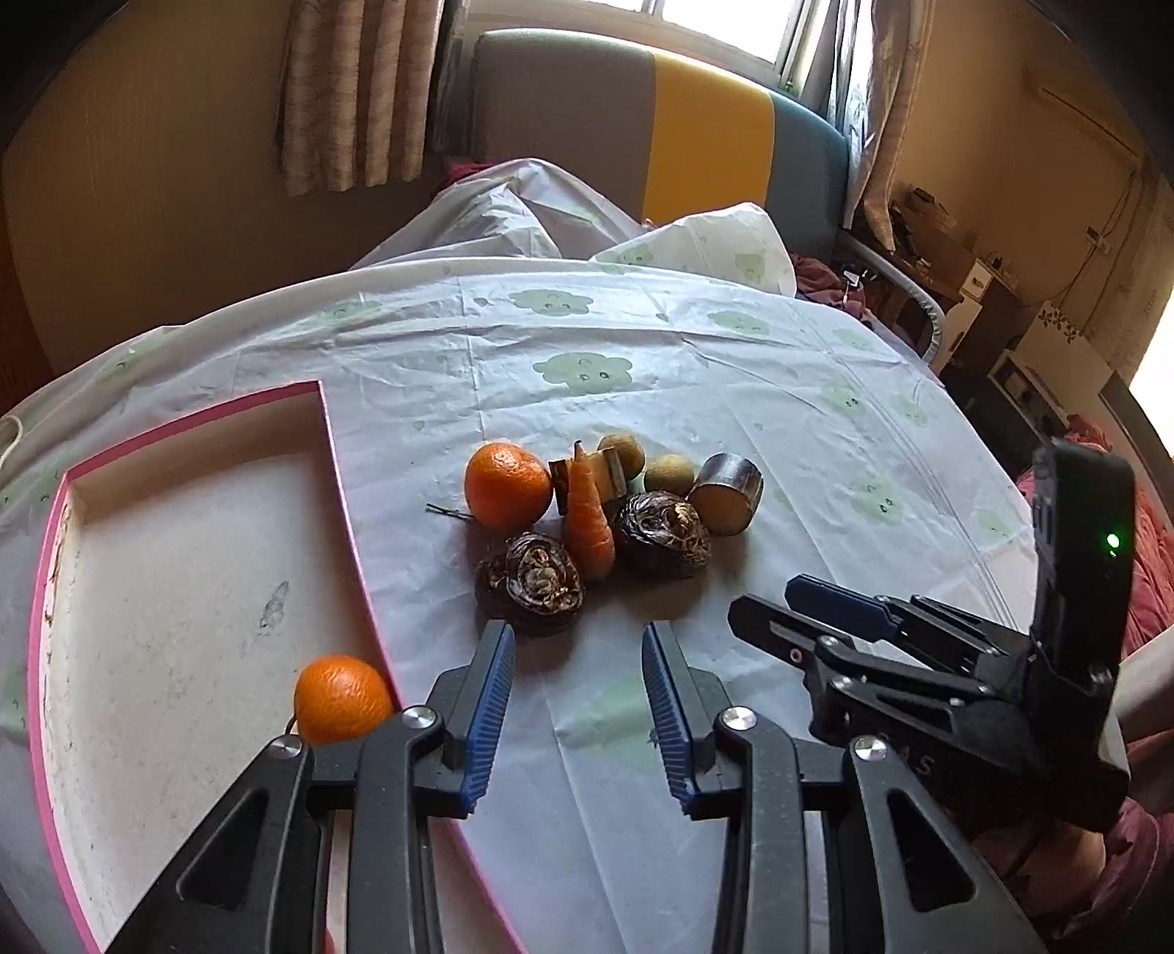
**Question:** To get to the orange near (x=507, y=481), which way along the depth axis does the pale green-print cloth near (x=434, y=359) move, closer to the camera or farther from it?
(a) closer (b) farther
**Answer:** (a) closer

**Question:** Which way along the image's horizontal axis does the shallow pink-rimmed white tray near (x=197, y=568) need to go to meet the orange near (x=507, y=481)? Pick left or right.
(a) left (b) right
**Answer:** (b) right

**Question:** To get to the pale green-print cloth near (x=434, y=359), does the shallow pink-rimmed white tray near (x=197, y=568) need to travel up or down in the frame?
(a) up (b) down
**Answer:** (a) up

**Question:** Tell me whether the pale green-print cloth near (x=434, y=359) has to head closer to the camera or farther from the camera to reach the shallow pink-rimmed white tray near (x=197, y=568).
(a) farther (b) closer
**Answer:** (b) closer

